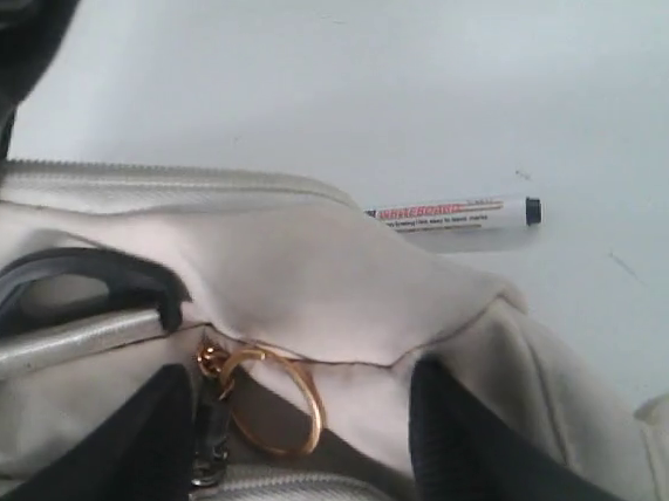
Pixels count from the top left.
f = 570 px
How far is the marker from me, looking through this camera?
It's roughly 282 mm from the lens.
Is the gripper to the left of the marker in the image? (Y/N)
Y
